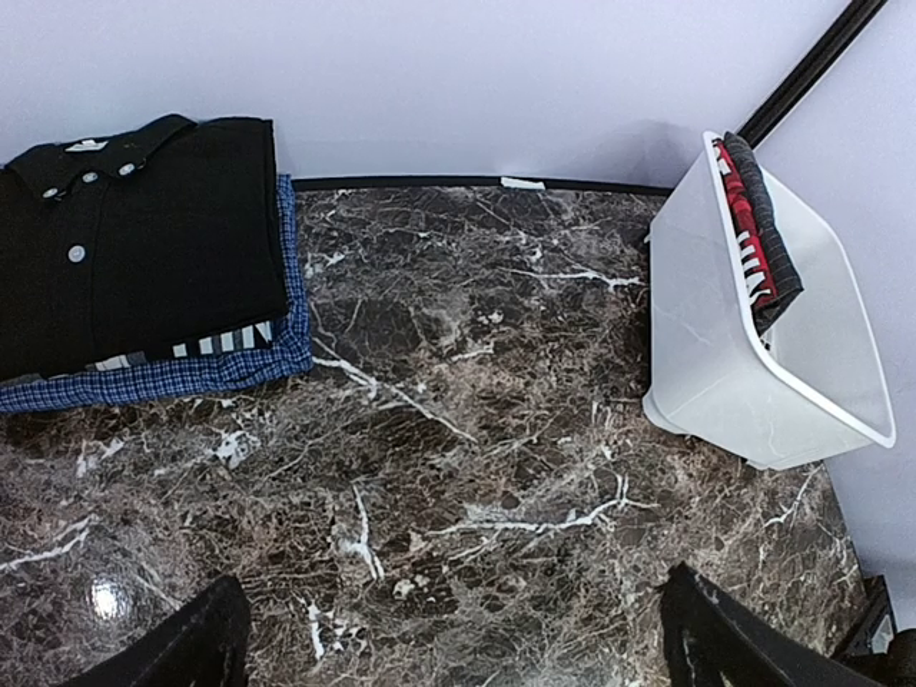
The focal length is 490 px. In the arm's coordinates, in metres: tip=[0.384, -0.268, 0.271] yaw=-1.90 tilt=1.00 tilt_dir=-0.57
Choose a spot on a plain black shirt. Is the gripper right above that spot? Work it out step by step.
Plain black shirt: pixel (140, 239)
Spot straight below the gripper: (327, 605)
Offset right in the image ≈ -0.158 m
Offset up in the image ≈ 0.202 m
Image right, in the arm's axes = (cos(yaw), sin(yaw)) = (cos(-1.90), sin(-1.90)) = (-0.323, -0.946)
Image up, in the arm's axes = (-sin(yaw), cos(yaw)) = (0.946, -0.323)
Move = offset right * image right + offset up * image up = -0.158 * (-0.323, -0.946) + 0.202 * (0.946, -0.323) = (0.242, 0.084) m
New position = tip + move = (0.384, -0.268) + (0.242, 0.084) = (0.626, -0.184) m
Length of the move = sqrt(0.242^2 + 0.084^2) = 0.256 m
Lined up (within 0.02 m)? 0.256 >= 0.02, so no
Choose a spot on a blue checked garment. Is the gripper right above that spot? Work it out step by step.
Blue checked garment: pixel (246, 368)
Spot straight below the gripper: (327, 605)
Offset right in the image ≈ -0.074 m
Offset up in the image ≈ 0.158 m
Image right, in the arm's axes = (cos(yaw), sin(yaw)) = (cos(-1.90), sin(-1.90)) = (-0.323, -0.946)
Image up, in the arm's axes = (-sin(yaw), cos(yaw)) = (0.946, -0.323)
Move = offset right * image right + offset up * image up = -0.074 * (-0.323, -0.946) + 0.158 * (0.946, -0.323) = (0.173, 0.019) m
New position = tip + move = (0.384, -0.268) + (0.173, 0.019) = (0.557, -0.249) m
Length of the move = sqrt(0.173^2 + 0.019^2) = 0.174 m
Lined up (within 0.02 m)? 0.174 >= 0.02, so no
